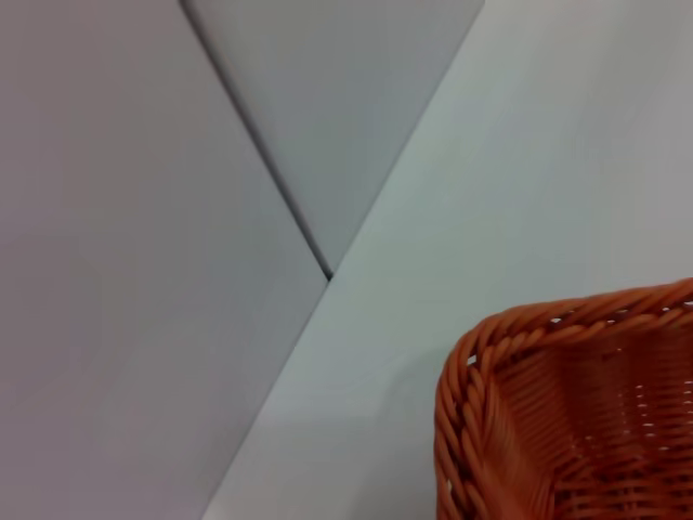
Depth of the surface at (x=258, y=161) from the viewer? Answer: 25.8 centimetres
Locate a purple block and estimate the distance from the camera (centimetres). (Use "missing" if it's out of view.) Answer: missing
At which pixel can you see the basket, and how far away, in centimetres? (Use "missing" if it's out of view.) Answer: (x=476, y=374), 20.7 centimetres
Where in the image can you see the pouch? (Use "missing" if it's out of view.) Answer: missing
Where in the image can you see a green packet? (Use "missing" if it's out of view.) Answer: missing
